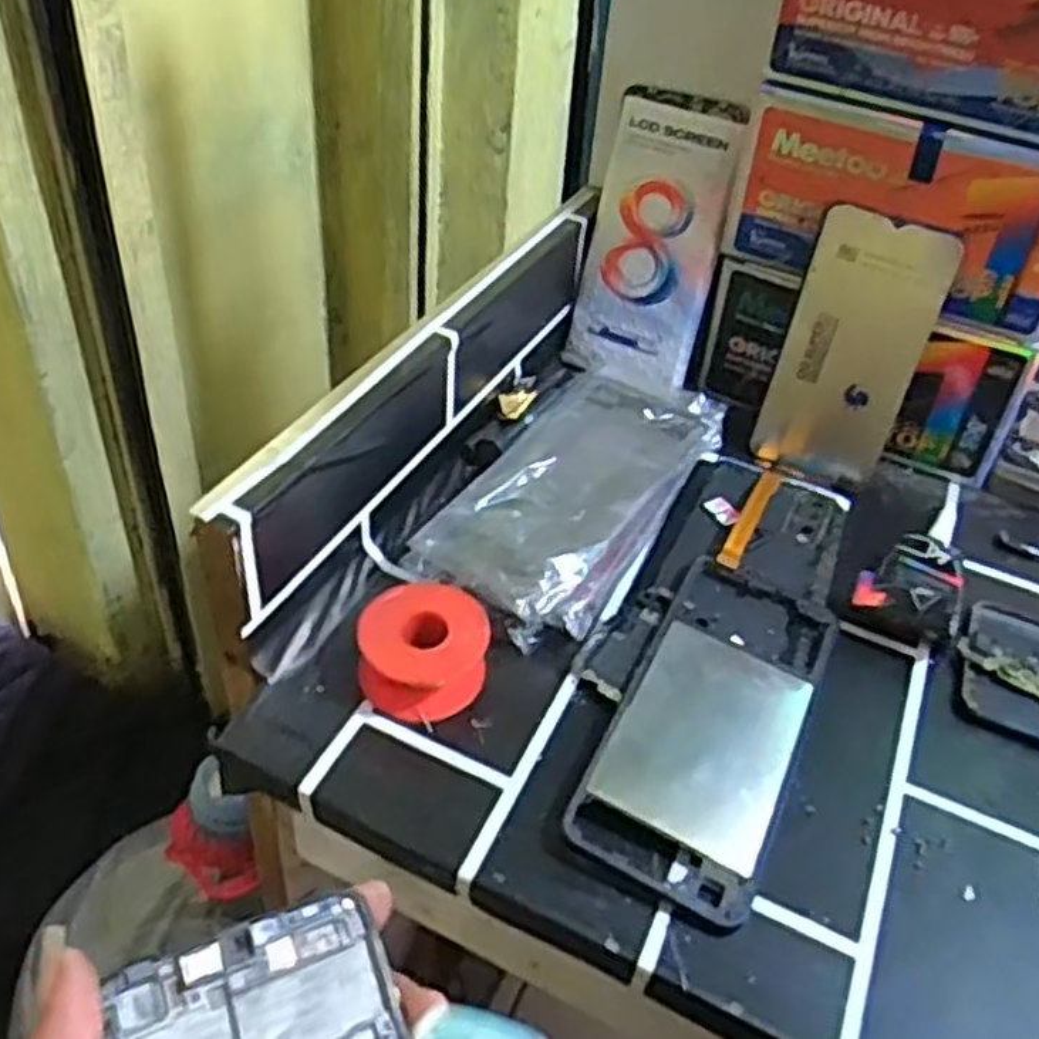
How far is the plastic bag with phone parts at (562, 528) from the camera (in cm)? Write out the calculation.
Edge pixels: (691, 393), (518, 647)
Real size ≈ 15.9 cm
Size in the image = √((691 - 518)² + (647 - 393)²) = 307 px
Focal length ≈ 980 px
Depth = focal length · real size / size in the image = 980 · 15.9 / 307 = 50.8 cm
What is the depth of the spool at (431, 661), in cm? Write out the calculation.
Edge pixels: (422, 581), (422, 725)
Real size ≈ 6.1 cm
Size in the image = 725 - 581 = 144 px
Depth = focal length · real size / size in the image = 980 · 6.1 / 144 = 41.5 cm
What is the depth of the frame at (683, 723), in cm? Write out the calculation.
Edge pixels: (788, 596), (643, 889)
Real size ≈ 13.8 cm
Size in the image = √((788 - 643)² + (889 - 596)²) = 327 px
Depth = focal length · real size / size in the image = 980 · 13.8 / 327 = 41.4 cm
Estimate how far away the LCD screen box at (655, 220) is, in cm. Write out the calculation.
Edge pixels: (689, 94), (622, 381)
Real size ≈ 17.6 cm
Size in the image = √((689 - 622)² + (381 - 94)²) = 295 px
Depth = focal length · real size / size in the image = 980 · 17.6 / 295 = 58.5 cm
